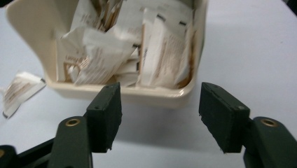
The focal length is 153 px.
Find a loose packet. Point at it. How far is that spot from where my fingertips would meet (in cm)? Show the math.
Where the fingertips would meet: pixel (160, 92), depth ≈ 11.2 cm
Loose packet: pixel (17, 91), depth ≈ 20.8 cm
Ahead = object depth - fingertip depth = 20.8 - 11.2 = 9.6 cm
Right of the fingertips ≈ -18.8 cm
Down from the fingertips ≈ 0.4 cm
Total distance = √(ahead² + right² + down²) = √(9.6² + (-18.8)² + 0.4²) = 21.1 cm
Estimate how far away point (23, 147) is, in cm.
17.2
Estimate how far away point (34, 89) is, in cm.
21.7
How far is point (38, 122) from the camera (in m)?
0.189
